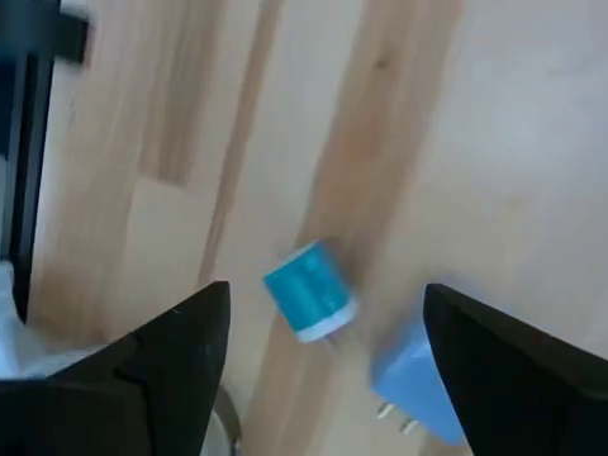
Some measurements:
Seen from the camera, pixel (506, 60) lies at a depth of 16.6 cm.
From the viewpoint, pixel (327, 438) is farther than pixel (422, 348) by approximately 4.7 cm.
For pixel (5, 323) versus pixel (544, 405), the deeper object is pixel (5, 323).
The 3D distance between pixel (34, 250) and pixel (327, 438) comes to 19.0 cm.
